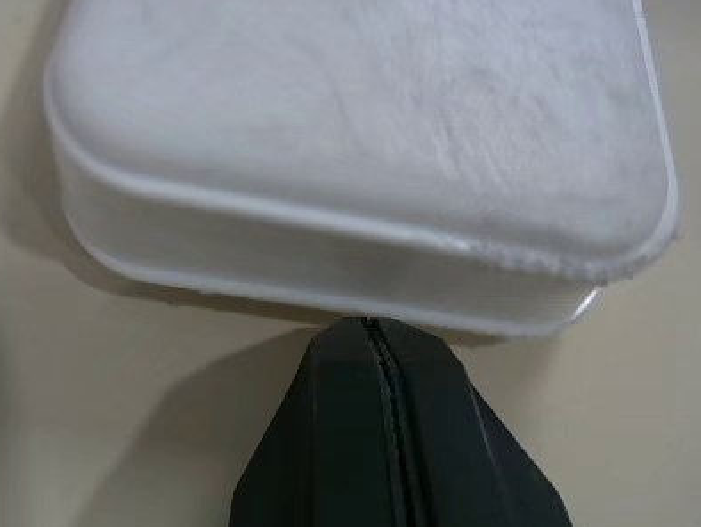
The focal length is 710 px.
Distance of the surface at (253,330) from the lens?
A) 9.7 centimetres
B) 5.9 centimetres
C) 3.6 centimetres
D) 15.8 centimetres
A)

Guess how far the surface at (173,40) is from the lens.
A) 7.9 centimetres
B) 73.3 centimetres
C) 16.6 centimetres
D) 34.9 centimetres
A)

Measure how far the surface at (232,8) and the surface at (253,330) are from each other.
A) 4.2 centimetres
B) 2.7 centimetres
A)

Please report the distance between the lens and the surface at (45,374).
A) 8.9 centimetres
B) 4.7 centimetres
A)

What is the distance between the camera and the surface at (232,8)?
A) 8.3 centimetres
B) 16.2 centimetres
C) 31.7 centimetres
A)

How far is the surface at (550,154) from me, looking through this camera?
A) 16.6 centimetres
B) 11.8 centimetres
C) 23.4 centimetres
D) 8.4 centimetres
D)

